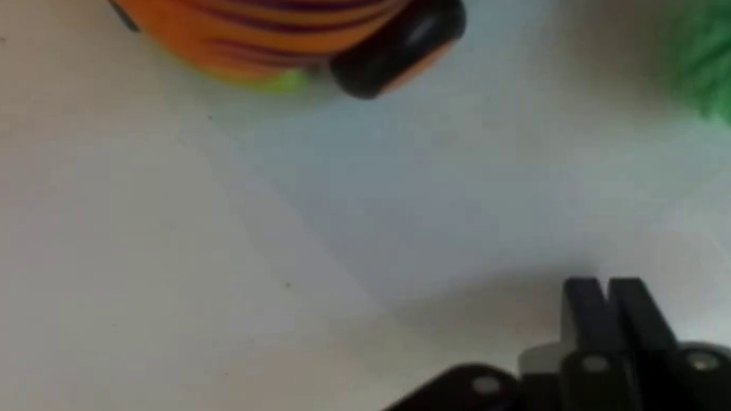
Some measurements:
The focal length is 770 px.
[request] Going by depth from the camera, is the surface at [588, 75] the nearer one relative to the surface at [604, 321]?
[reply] No.
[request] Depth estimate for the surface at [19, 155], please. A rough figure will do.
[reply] The z-distance from the camera to the surface at [19, 155] is 19 cm.
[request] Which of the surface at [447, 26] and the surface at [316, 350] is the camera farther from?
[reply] Between the surface at [447, 26] and the surface at [316, 350], the more distant from the lens is the surface at [316, 350].
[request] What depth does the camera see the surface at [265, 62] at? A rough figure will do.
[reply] The surface at [265, 62] has a depth from the camera of 13 cm.
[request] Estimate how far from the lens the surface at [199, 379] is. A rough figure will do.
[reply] In this image, the depth of the surface at [199, 379] is roughly 19 cm.
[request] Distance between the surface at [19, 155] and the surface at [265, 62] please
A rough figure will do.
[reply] From the surface at [19, 155] to the surface at [265, 62] it is 8 cm.
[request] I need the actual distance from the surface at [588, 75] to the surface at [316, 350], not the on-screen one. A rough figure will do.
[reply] A straight line from the surface at [588, 75] to the surface at [316, 350] would be 9 cm long.
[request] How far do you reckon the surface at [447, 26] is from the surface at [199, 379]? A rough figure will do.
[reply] The distance separating the surface at [447, 26] and the surface at [199, 379] is roughly 10 cm.
